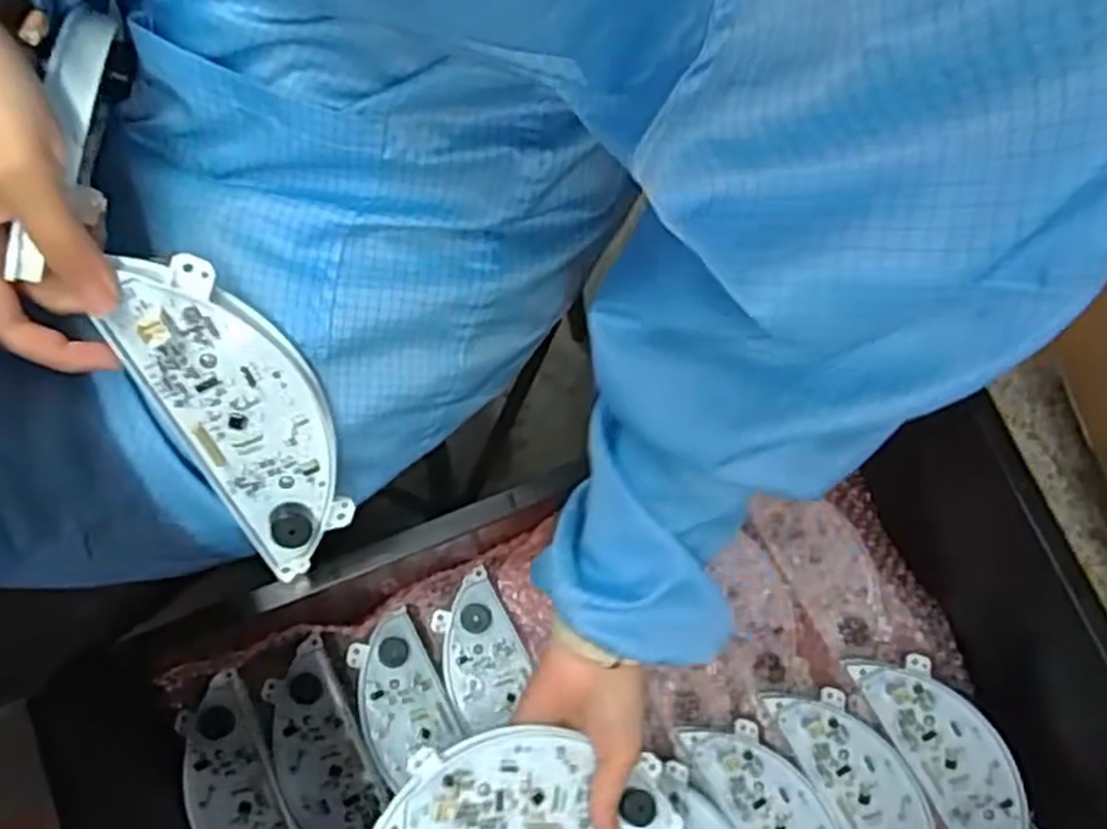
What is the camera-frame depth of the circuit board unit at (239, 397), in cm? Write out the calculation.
Edges: (116, 257), (325, 537)
Physical size parallel to the image plane ~ 16.5 cm
Size in the image = sqrt((325 - 116)**2 + (537 - 257)**2) = 349 px
Focal length ~ 850 px
Distance from the camera = focal length * physical size / size in the image = 850 * 16.5 / 349 = 40.2 cm
